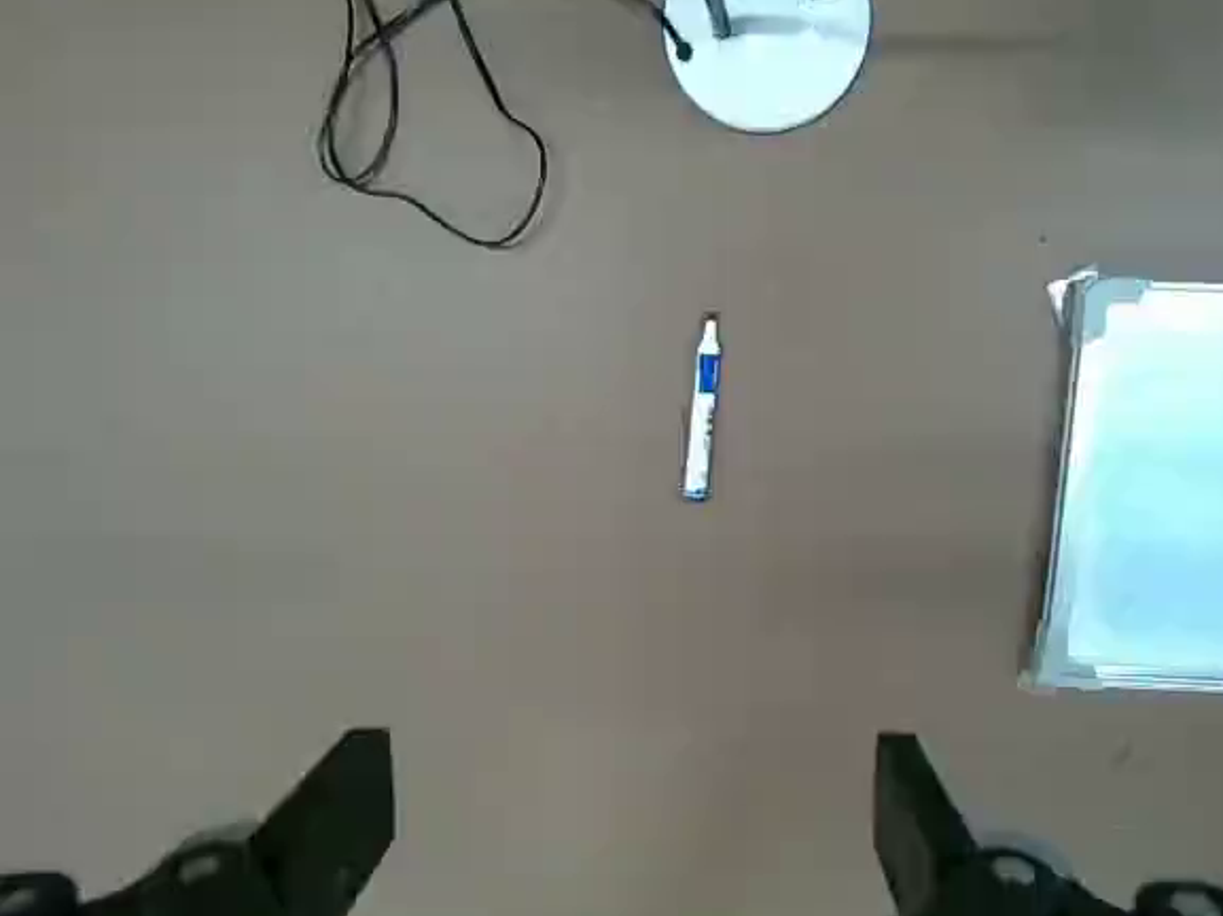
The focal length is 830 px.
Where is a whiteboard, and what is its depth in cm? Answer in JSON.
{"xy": [1221, 488], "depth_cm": 58.2}
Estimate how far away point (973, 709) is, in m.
0.624
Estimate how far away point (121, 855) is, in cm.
67.1
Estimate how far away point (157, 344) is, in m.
0.614
